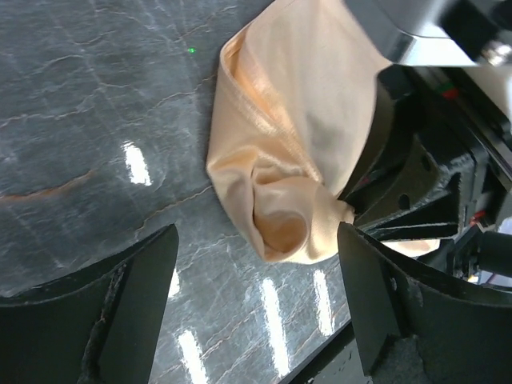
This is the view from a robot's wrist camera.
[request] my fingertips and the cloth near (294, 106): how far apart?
[reply] I estimate 9.4 centimetres.
